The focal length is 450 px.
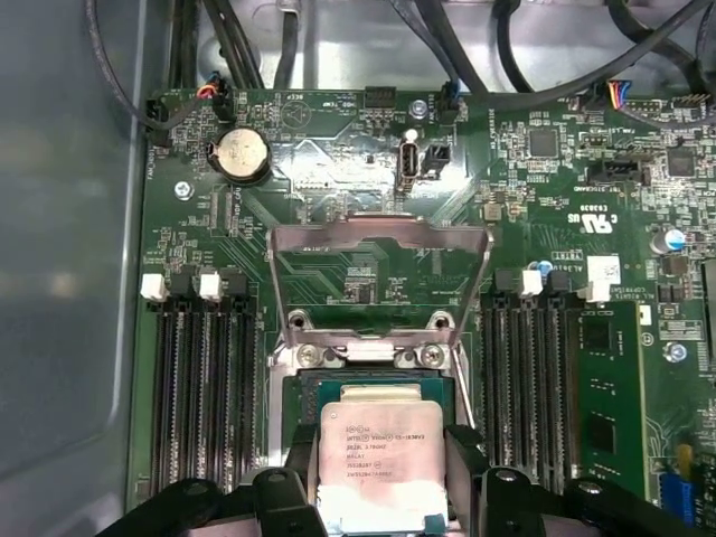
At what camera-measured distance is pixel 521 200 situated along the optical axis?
0.591 feet

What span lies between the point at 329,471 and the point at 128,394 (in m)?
0.081

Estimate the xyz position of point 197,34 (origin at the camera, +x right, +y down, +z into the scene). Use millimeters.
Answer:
(-72, -110, 202)

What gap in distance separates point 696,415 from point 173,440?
20.1cm

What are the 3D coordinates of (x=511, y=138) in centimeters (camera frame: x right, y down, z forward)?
(6.5, -5.6, 18.3)

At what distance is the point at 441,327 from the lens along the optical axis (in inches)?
6.78

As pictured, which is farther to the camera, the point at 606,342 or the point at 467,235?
the point at 467,235

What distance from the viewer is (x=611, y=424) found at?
14.8 centimetres

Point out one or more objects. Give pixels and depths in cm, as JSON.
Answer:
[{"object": "cpu", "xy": [378, 446], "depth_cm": 15.3}]

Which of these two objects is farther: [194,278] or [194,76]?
[194,76]

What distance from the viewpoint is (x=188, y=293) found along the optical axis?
0.511ft

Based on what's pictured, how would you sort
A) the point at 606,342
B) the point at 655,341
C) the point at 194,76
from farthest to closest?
1. the point at 194,76
2. the point at 655,341
3. the point at 606,342

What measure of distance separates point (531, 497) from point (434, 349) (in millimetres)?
69

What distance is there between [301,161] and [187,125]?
0.049m

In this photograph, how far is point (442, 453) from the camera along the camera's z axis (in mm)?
152

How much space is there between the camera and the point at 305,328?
0.171 metres

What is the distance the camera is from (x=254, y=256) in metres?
0.175

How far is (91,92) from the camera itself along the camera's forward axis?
5.69 inches
